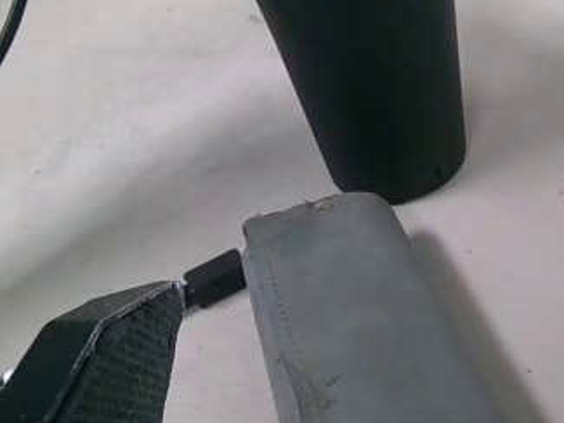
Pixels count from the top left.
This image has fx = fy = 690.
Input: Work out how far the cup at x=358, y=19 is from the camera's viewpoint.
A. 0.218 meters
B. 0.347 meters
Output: A
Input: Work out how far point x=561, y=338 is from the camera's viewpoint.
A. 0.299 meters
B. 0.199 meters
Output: B
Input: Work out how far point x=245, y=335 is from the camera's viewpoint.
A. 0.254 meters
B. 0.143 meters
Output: A
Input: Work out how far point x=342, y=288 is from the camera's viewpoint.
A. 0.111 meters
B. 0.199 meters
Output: B
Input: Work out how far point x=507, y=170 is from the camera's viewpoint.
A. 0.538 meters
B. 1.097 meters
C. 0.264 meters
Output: C
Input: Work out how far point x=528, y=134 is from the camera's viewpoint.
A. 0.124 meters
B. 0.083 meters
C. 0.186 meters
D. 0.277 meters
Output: D
